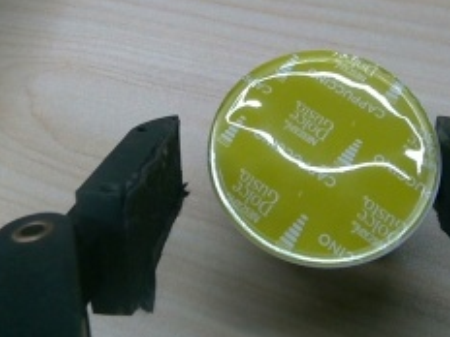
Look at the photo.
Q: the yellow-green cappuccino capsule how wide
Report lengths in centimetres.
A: 4.9
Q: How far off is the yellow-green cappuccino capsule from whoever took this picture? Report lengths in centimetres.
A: 9.4
